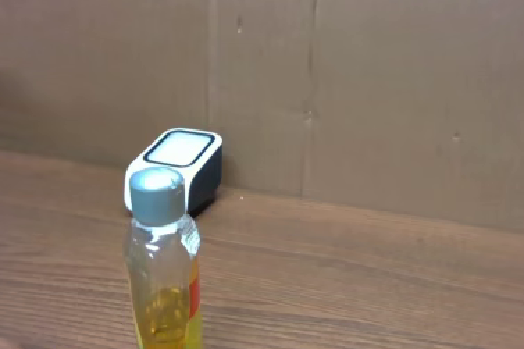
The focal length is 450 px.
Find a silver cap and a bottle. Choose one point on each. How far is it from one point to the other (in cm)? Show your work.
Silver cap: at (156, 182), depth ≈ 25.4 cm
Bottle: at (163, 244), depth ≈ 26.3 cm
Gap across the image ≈ 3.5 cm
Depth gap = 26.3 − 25.4 = 0.9 cm
Straight-line distance = √(gap across the image² + depth gap²) = √(3.5² + 0.9²) = 3.6 cm
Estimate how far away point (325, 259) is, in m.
0.506
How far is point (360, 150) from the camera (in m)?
0.612
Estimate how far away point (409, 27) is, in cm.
53.7
